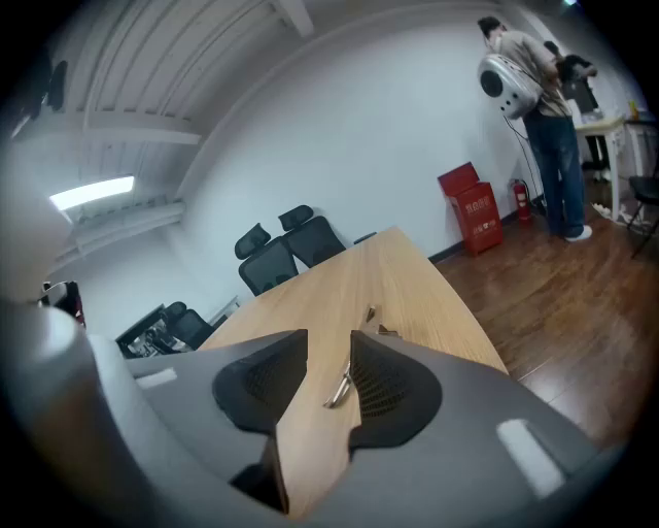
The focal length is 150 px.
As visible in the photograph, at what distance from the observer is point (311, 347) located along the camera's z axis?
250 millimetres

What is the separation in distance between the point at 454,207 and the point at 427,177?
31.3 centimetres

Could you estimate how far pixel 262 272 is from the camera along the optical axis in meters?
1.04

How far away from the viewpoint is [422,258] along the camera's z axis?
305 millimetres

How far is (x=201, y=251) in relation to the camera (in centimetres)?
187.1

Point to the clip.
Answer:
(340, 389)

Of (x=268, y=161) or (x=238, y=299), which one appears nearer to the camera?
(x=268, y=161)

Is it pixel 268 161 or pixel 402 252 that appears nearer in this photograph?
pixel 402 252

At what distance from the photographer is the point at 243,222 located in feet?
5.00

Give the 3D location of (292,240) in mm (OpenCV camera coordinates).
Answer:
(-300, -136, 1197)

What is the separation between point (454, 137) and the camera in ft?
2.69

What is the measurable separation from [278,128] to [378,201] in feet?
3.59

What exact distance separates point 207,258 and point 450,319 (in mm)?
2593

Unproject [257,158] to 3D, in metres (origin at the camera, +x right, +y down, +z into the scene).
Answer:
(-0.687, -0.939, 1.229)

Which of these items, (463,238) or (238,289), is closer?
(463,238)

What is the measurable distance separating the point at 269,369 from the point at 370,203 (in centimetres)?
128.3

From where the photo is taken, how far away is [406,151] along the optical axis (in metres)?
0.97

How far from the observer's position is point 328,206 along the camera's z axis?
127.7 cm
